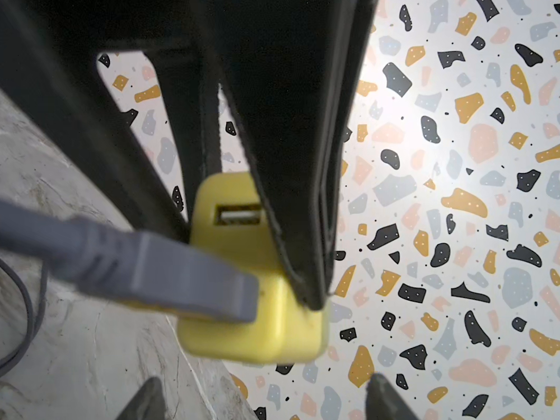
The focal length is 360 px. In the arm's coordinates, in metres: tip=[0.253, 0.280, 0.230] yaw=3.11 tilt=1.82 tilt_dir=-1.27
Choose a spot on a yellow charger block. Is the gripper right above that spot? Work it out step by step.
Yellow charger block: at (286, 337)
Spot straight below the gripper: below the image
Offset right in the image ≈ -0.016 m
Offset up in the image ≈ -0.023 m, ignoring height (the point only appears above the landing spot because of the viewpoint)
Image right, in the arm's axes = (cos(yaw), sin(yaw)) = (cos(3.11), sin(3.11)) = (-1.000, 0.032)
Image up, in the arm's axes = (-sin(yaw), cos(yaw)) = (-0.032, -1.000)
Move = offset right · image right + offset up · image up = -0.016 · (-1.000, 0.032) + (-0.023) · (-0.032, -1.000) = (0.017, 0.022) m
Goal = tip + move = (0.253, 0.280) + (0.017, 0.022) = (0.270, 0.302) m
Distance to move = √(0.017² + 0.022²) = 0.028 m
Lined up (within 0.02 m)? 0.028 ≥ 0.02, so no
